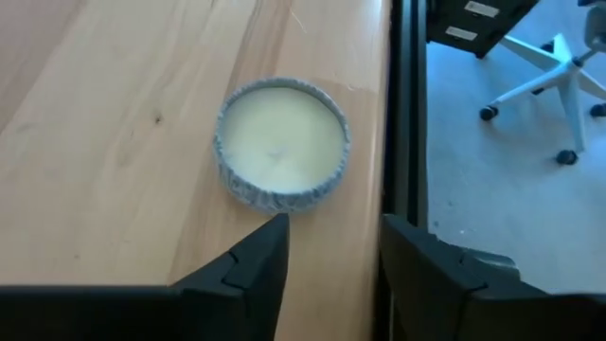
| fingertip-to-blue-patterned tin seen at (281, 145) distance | 5 centimeters |
